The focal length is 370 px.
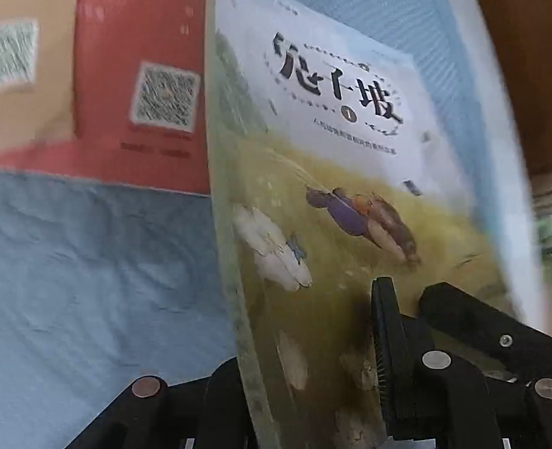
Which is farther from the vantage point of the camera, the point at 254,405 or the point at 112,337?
the point at 112,337

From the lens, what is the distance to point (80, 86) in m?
0.132

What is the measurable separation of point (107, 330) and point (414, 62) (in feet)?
0.846

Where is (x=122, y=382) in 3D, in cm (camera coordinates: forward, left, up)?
(12.7, 6.3, -6.2)

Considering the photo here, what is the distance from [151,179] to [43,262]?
5.6cm

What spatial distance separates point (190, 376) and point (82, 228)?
0.072 meters

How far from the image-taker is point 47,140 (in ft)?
0.407

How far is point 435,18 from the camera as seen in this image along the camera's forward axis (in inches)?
10.72

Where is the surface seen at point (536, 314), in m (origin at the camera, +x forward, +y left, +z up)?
(0.291, -0.252, -0.097)

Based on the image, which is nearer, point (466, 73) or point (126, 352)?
point (126, 352)

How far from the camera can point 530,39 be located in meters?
0.347

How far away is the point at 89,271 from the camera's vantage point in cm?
12.8

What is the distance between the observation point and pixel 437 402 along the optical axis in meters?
0.064

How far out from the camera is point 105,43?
138 mm

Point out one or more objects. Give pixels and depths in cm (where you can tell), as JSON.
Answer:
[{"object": "rabbit picture book", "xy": [327, 178]}, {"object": "blue quilted mat", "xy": [22, 286]}, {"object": "red book", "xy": [141, 34], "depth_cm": 14.6}]

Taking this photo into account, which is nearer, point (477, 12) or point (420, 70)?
point (420, 70)

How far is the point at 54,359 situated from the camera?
0.115m

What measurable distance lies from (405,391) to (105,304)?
11.1cm
